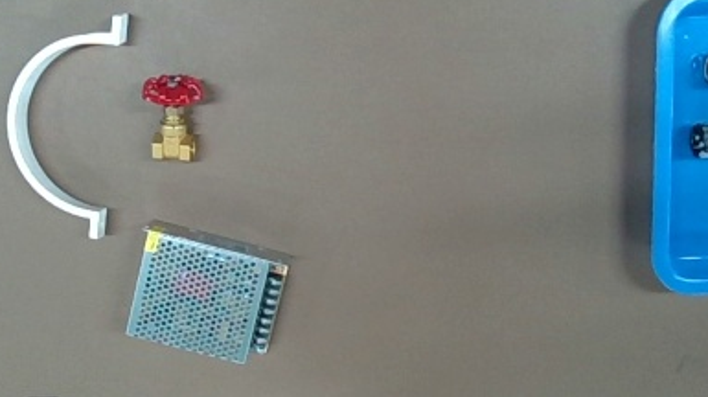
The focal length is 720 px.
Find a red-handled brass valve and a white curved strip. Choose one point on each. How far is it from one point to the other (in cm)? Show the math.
Red-handled brass valve: at (173, 90), depth ≈ 59.4 cm
White curved strip: at (35, 173), depth ≈ 63.0 cm
Difference across the image ≈ 14.7 cm
Depth difference = 63.0 − 59.4 = 3.6 cm
Distance = √(difference across the image² + depth difference²) = √(14.7² + 3.6²) = 15.1 cm
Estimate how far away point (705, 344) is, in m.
0.656
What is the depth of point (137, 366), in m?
0.674
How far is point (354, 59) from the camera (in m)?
0.626
